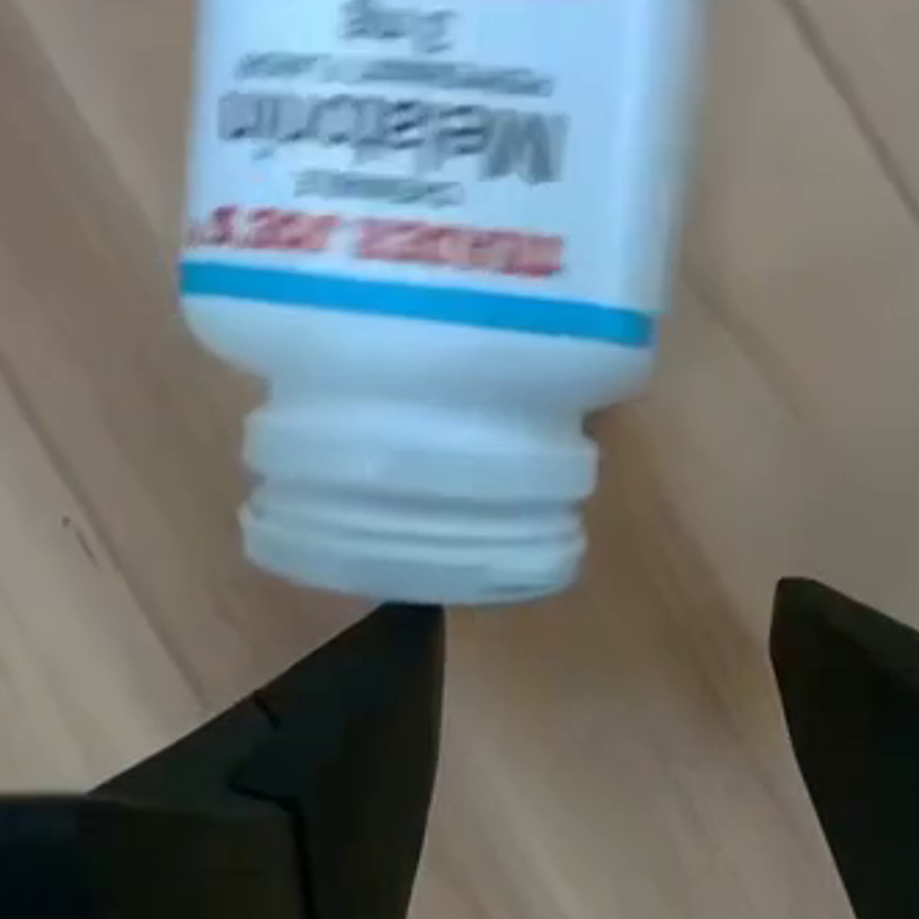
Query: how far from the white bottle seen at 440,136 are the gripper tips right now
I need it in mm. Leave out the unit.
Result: 60
